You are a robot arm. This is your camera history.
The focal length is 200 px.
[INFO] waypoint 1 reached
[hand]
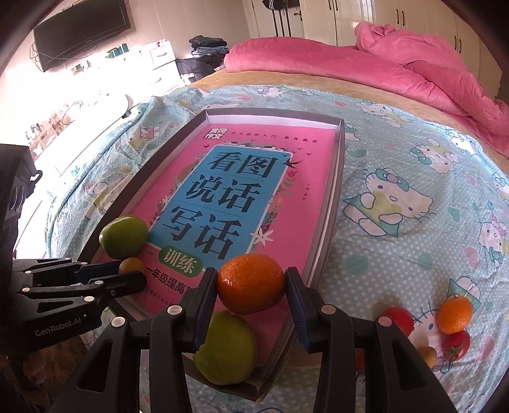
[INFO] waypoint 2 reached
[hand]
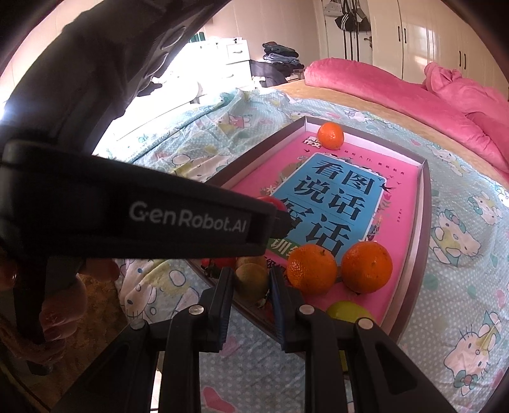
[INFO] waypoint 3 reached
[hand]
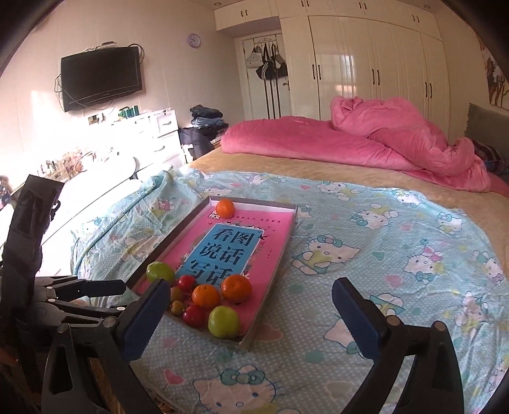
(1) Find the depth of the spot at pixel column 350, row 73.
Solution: 66.5 in
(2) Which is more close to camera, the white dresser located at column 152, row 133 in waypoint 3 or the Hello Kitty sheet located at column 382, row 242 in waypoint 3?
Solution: the Hello Kitty sheet
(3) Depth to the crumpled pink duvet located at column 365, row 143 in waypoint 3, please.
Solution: 26.4 in
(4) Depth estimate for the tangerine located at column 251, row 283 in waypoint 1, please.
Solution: 4.0 in
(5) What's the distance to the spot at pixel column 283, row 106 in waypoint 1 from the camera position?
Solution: 12.6 in
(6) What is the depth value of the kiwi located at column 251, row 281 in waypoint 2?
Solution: 4.4 in
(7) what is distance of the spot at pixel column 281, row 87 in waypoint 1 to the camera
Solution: 14.6 in
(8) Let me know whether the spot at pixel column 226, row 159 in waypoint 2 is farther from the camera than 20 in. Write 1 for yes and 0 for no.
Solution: 0
